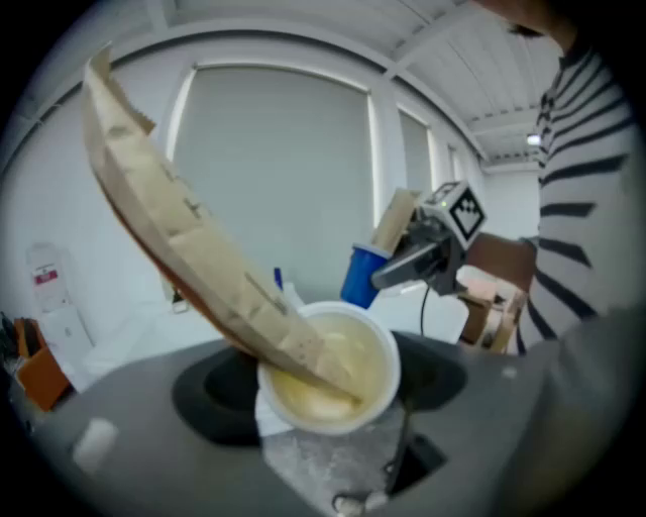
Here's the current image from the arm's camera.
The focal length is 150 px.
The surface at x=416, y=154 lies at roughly 53.1 in from the camera.
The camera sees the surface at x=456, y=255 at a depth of 6.2 in.
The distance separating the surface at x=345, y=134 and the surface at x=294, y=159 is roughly 20.2 in.
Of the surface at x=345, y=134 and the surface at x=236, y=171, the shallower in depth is the surface at x=236, y=171.
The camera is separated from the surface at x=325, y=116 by 36.8 in.
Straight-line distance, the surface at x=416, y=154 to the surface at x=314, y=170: 50.1 in.
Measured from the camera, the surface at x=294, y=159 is 35.9 in away.
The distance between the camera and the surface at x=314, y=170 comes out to 38.6 in.
